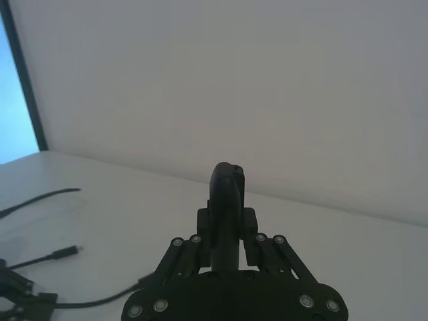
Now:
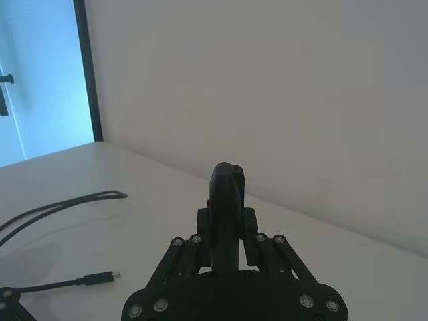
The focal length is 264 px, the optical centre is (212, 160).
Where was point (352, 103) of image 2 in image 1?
[246, 107]
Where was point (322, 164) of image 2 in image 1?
[232, 153]
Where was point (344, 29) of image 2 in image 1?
[234, 56]
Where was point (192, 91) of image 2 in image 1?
[128, 102]
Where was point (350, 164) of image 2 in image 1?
[251, 151]
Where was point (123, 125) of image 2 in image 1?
[67, 133]
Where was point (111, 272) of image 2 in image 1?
[75, 246]
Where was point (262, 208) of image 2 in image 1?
[190, 191]
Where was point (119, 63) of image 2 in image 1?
[58, 77]
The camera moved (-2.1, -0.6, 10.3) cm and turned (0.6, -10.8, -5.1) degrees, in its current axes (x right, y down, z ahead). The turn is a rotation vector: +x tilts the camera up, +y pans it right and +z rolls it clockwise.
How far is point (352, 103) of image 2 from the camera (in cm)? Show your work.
Same point in image 1: (246, 107)
Lens distortion: small
Without the rotation = (246, 107) rotated by (-0.6, 10.8, 5.1) degrees = (303, 113)
Disparity in x = 303 - 352 = -49 px
Pixels from centre = 303 - 212 = 91 px
Depth = (focal length · move right - pixels from centre · move ahead) / disparity = (264 · (-2.1) - 91 · 10.3) / (-49) = (-554.4 - 937.3) / (-49) = -1491.7 / (-49) = 30.4 cm
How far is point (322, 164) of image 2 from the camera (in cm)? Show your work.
Same point in image 1: (232, 153)
Lens distortion: small
Without the rotation = (232, 153) rotated by (-0.6, 10.8, 5.1) degrees = (284, 160)
Disparity in x = 284 - 322 = -38 px
Pixels from centre = 284 - 212 = 72 px
Depth = (focal length · move right - pixels from centre · move ahead) / disparity = (264 · (-2.1) - 72 · 10.3) / (-38) = (-554.4 - 741.6) / (-38) = -1296 / (-38) = 34.1 cm
